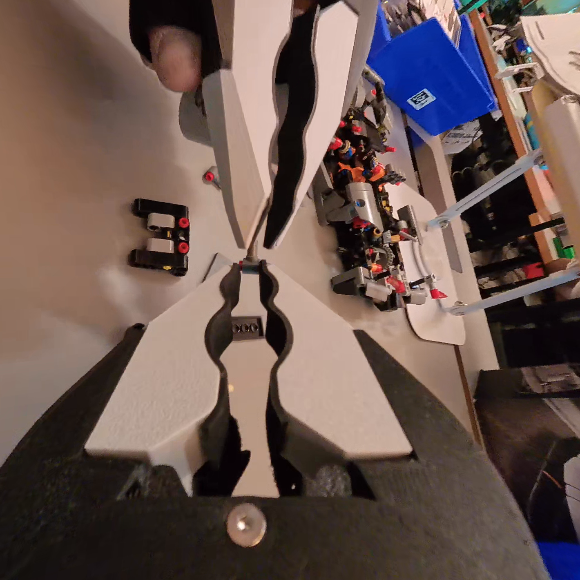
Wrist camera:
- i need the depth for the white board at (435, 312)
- 45.1 centimetres
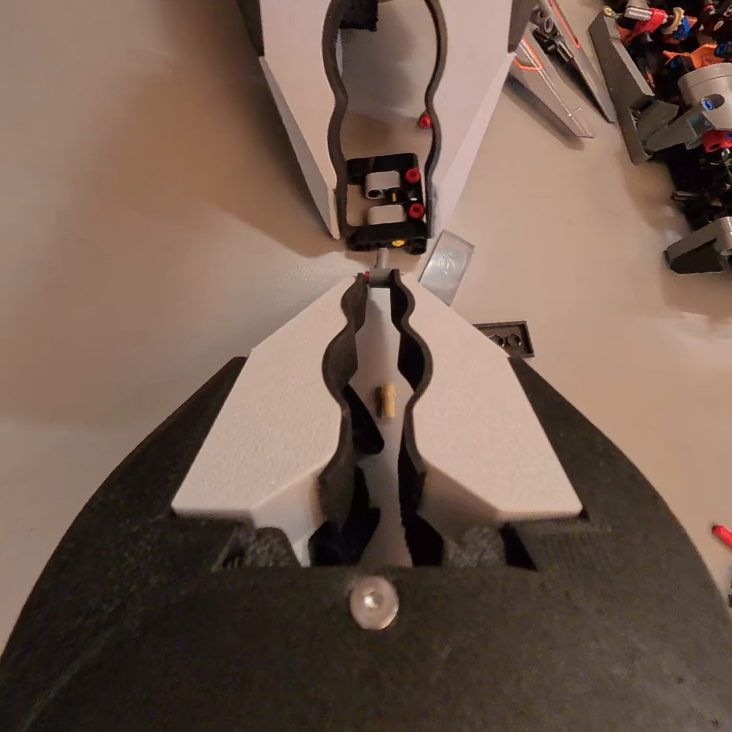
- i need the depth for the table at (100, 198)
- 14.5 centimetres
